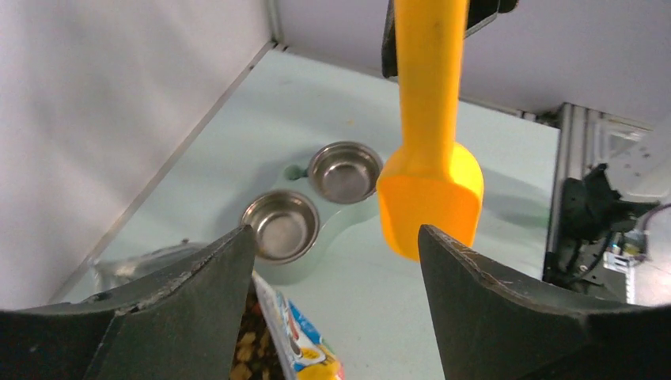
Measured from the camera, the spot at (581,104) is 737mm away.
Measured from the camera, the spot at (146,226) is 608mm away.
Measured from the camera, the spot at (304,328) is 387mm away.
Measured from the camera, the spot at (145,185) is 656mm away.
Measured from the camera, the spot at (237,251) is 126mm away.
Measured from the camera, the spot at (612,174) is 477mm away.
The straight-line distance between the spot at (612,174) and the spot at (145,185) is 784mm.
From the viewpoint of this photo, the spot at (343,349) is 500mm away.
